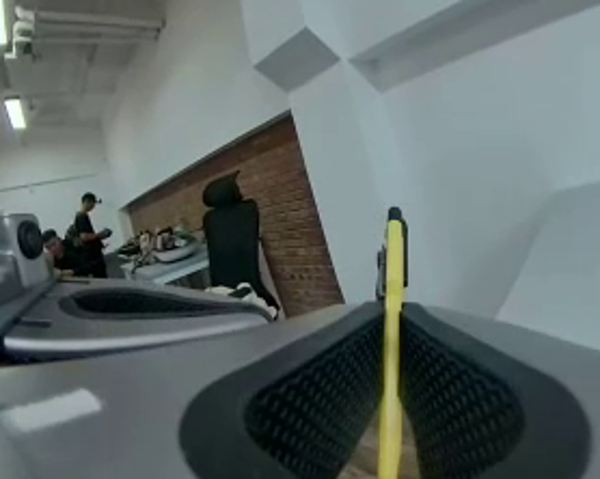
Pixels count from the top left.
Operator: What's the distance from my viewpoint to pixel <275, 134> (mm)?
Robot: It's about 2005mm away.
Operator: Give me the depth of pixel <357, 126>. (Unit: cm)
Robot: Roughly 124.4cm from the viewpoint.
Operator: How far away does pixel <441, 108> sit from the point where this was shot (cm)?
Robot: Its depth is about 110.7cm.
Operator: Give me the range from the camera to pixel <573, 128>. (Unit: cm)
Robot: Roughly 76.0cm from the viewpoint.
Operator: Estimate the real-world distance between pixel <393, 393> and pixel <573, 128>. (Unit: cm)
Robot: About 112.4cm.
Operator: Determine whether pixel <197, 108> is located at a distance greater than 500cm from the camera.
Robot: No.
